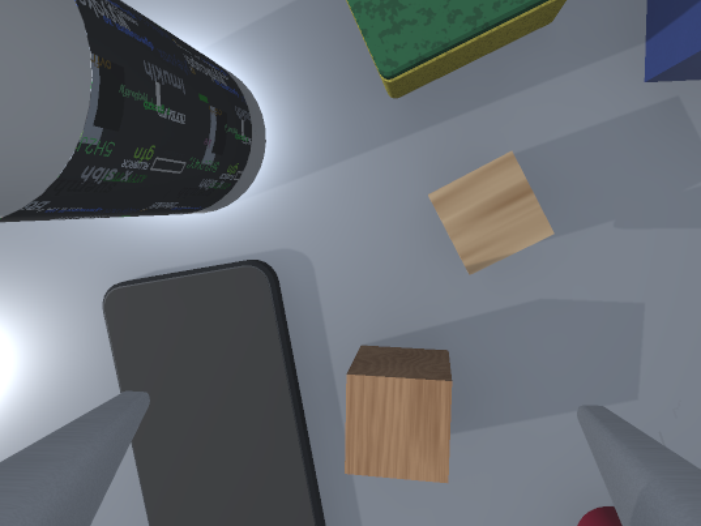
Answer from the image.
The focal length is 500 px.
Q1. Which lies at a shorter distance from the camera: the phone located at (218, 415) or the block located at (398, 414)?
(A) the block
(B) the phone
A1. (A) the block

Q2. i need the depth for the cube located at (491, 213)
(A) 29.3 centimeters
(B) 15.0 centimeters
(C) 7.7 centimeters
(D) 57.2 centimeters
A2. (B) 15.0 centimeters

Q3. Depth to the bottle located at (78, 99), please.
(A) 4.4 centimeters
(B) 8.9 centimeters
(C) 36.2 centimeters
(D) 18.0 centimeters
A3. (B) 8.9 centimeters

